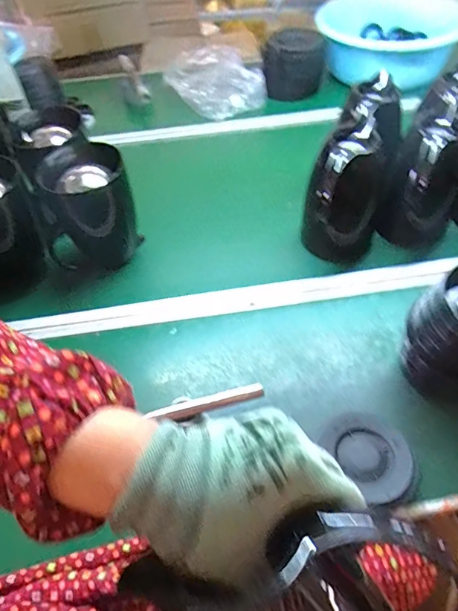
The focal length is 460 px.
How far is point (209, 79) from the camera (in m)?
1.119
